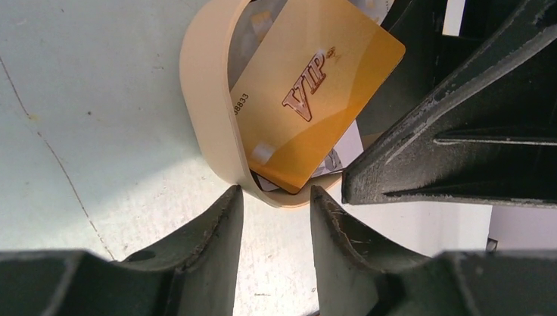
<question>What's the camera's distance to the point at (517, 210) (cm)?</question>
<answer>The depth is 66.6cm.</answer>
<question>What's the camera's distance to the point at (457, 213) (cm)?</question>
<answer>The depth is 48.0cm.</answer>
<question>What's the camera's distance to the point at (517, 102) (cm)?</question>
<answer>The depth is 10.8cm.</answer>
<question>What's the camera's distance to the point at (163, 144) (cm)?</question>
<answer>The depth is 14.8cm.</answer>
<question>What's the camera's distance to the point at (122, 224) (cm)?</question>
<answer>The depth is 14.3cm.</answer>
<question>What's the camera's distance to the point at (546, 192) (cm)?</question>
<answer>The depth is 11.3cm.</answer>
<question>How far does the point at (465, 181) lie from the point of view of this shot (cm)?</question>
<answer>11.7cm.</answer>
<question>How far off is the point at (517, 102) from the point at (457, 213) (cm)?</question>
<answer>About 42.8cm, straight-line.</answer>
